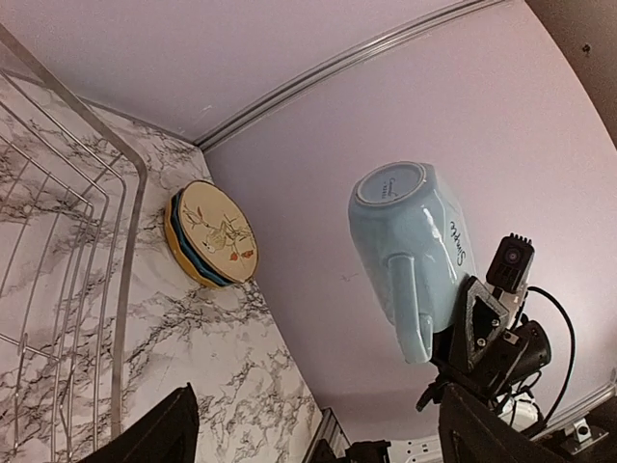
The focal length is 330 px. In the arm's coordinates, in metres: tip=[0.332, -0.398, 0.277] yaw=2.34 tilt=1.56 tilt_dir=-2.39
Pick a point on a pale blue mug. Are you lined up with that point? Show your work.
Pale blue mug: at (408, 229)
Where the gripper would land if lowered straight down: (29, 453)
Offset right in the picture ~ 0.015 m
Offset up in the picture ~ 0.106 m
Picture right, in the arm's axes = (cos(yaw), sin(yaw)) = (cos(2.34), sin(2.34)) = (-0.696, 0.718)
Picture up, in the arm's axes = (-sin(yaw), cos(yaw)) = (-0.718, -0.696)
Move = offset right * picture right + offset up * picture up = 0.015 * (-0.696, 0.718) + 0.106 * (-0.718, -0.696) = (-0.087, -0.063) m
Target = tip + move = (0.332, -0.398) + (-0.087, -0.063) = (0.245, -0.461) m
Distance to move = sqrt((-0.087)**2 + (-0.063)**2) = 0.107 m
Lined up (within 0.02 m)? 0.107 >= 0.02, so no
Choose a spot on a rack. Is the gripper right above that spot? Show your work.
Rack: at (71, 198)
Where the gripper would land if lowered straight down: (29, 453)
Offset right in the picture ~ -0.145 m, after correcting for the viewing angle (in raw pixels, the point is right of the landing spot)
Offset up in the picture ~ 0.253 m
Picture right, in the arm's axes = (cos(yaw), sin(yaw)) = (cos(2.34), sin(2.34)) = (-0.696, 0.718)
Picture up, in the arm's axes = (-sin(yaw), cos(yaw)) = (-0.718, -0.696)
Move = offset right * picture right + offset up * picture up = -0.145 * (-0.696, 0.718) + 0.253 * (-0.718, -0.696) = (-0.081, -0.280) m
Target = tip + move = (0.332, -0.398) + (-0.081, -0.280) = (0.251, -0.678) m
Distance to move = sqrt((-0.081)**2 + (-0.280)**2) = 0.291 m
Lined up (within 0.02 m)? 0.291 >= 0.02, so no
